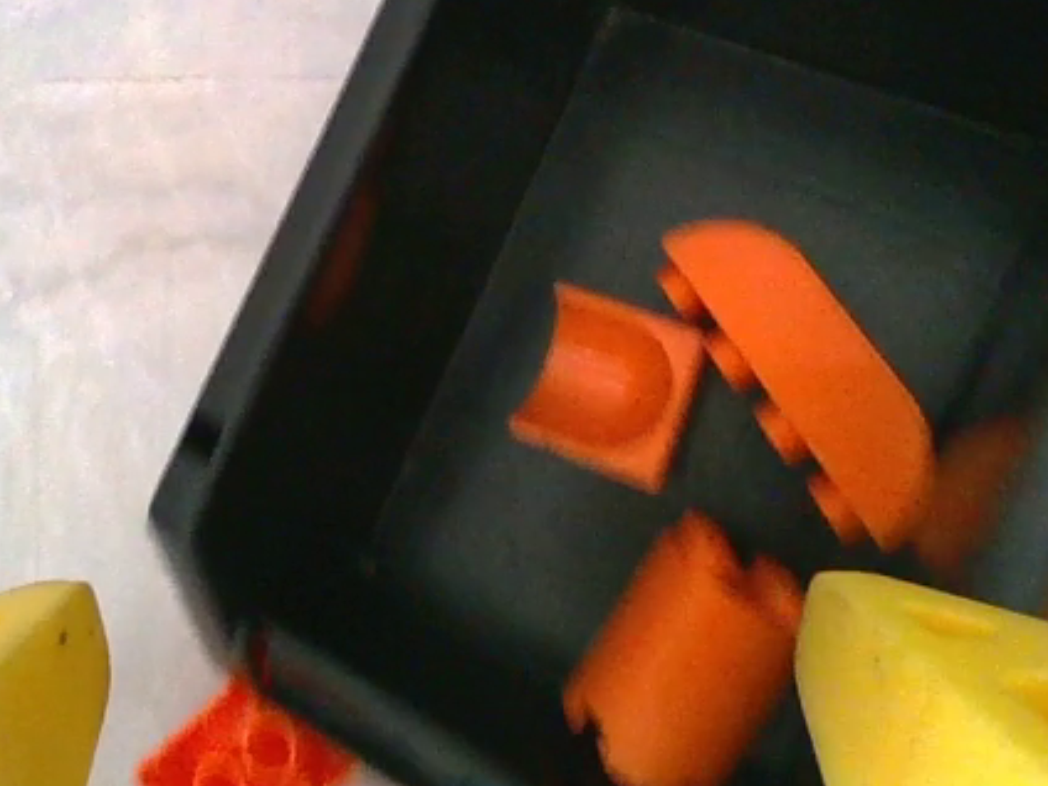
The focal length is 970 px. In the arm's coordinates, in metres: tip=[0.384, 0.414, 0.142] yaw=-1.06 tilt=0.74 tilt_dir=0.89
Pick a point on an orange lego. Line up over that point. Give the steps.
Orange lego: at (606, 406)
Going straight down, the gripper lands at: (634, 544)
Gap right in the picture ≈ -0.002 m
Gap up in the picture ≈ 0.027 m
Picture right, in the arm's axes = (cos(yaw), sin(yaw)) = (cos(-1.06), sin(-1.06)) = (0.489, -0.872)
Picture up, in the arm's axes = (-sin(yaw), cos(yaw)) = (0.872, 0.489)
Move = gap right × picture right + gap up × picture up = -0.002 × (0.489, -0.872) + 0.027 × (0.872, 0.489) = (0.023, 0.015) m
Goal = tip + move = (0.384, 0.414) + (0.023, 0.015) = (0.407, 0.429) m
Distance to move = √(0.023² + 0.015²) = 0.027 m
Lined up before the move (within 0.02 m)? 0.027 ≥ 0.02, so no
